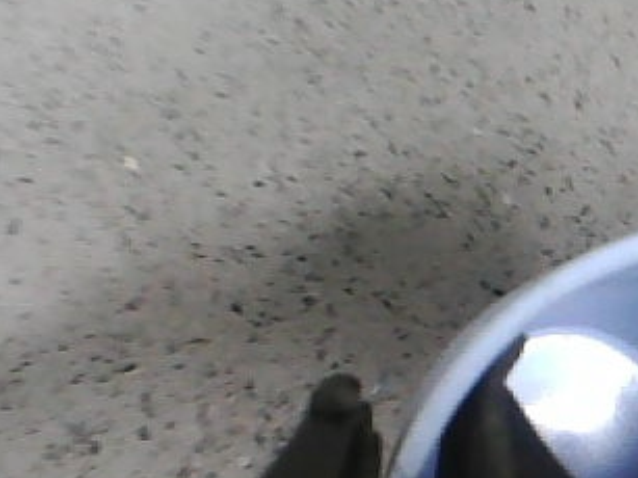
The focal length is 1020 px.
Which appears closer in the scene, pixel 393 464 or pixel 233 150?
pixel 393 464

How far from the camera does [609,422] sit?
183 mm

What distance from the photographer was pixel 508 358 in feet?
0.397

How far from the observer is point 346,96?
0.249m

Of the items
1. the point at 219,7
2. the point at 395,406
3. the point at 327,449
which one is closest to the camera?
the point at 327,449

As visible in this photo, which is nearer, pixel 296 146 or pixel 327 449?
pixel 327 449

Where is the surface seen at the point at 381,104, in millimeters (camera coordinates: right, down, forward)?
(15, -33, 248)

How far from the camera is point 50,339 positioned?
0.236 metres

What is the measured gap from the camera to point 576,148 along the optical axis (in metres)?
0.246

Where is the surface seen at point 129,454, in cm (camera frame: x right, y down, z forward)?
(-4.1, 4.7, 23.1)

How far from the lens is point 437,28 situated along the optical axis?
0.253 metres

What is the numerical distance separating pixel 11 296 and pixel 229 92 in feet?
0.223

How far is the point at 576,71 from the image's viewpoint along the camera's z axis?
0.250 meters

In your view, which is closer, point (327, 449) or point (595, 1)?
point (327, 449)

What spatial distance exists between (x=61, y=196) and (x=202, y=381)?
0.177 feet

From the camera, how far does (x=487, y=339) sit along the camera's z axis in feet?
0.354

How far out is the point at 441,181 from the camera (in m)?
0.244

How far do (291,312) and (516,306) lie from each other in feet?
0.432

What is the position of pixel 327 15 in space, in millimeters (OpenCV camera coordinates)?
(2, -55, 253)

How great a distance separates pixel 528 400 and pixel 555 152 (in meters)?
0.083

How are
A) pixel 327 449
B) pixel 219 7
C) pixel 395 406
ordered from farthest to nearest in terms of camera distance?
pixel 219 7 → pixel 395 406 → pixel 327 449

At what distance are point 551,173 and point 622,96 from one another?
0.028 m
